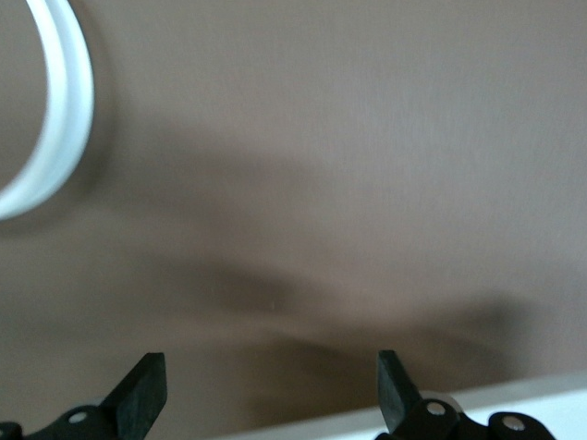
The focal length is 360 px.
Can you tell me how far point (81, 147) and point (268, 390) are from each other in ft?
0.594

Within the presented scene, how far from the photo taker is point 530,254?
21.1 cm

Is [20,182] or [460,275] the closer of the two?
[20,182]

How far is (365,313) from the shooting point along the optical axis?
21.8 cm

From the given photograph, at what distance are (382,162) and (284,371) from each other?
0.466 feet

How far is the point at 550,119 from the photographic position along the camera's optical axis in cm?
19.4

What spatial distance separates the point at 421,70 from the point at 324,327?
0.156 meters

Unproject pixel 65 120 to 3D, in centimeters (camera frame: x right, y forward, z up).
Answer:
(-11.0, 17.3, 4.8)

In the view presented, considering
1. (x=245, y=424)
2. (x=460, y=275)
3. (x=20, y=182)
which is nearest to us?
(x=20, y=182)

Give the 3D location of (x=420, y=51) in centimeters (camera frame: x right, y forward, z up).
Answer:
(6.6, 18.6, 8.8)

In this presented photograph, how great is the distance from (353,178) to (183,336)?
140 millimetres

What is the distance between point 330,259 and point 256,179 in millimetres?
63

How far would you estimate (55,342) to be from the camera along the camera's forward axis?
22.0cm

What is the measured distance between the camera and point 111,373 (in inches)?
8.86

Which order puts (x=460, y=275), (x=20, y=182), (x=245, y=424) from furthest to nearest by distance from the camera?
(x=245, y=424) > (x=460, y=275) > (x=20, y=182)

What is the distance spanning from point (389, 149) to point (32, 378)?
0.854ft

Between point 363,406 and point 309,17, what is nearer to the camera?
point 309,17

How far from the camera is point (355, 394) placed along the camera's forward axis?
0.230m

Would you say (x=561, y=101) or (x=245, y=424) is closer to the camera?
(x=561, y=101)

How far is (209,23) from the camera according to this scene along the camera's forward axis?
0.182m

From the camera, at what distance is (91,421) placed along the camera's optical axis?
0.101m

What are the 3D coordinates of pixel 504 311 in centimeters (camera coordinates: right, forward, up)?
(13.1, 21.9, -5.6)

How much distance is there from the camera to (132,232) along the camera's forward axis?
0.205 metres
